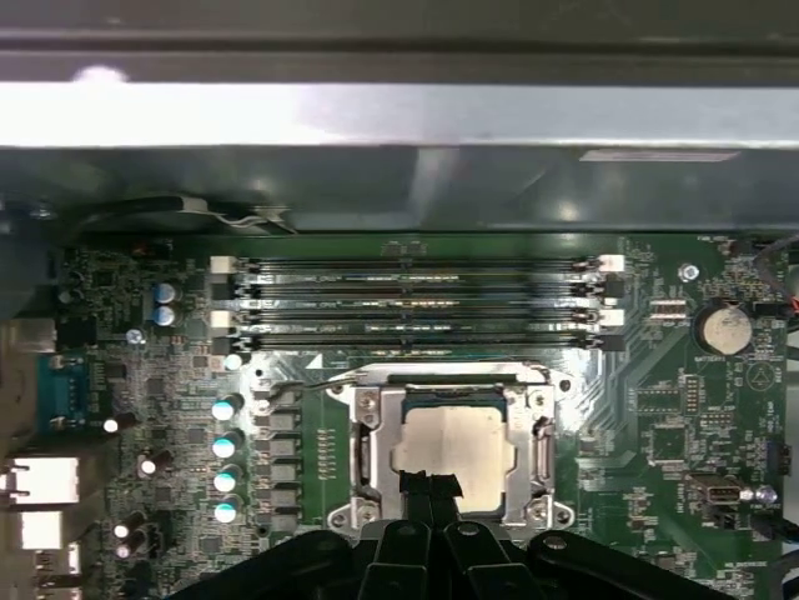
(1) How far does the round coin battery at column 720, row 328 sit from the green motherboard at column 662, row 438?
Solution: about 5.2 cm
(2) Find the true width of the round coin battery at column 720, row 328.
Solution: about 2.4 cm
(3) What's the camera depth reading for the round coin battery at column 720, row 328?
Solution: about 20.3 cm
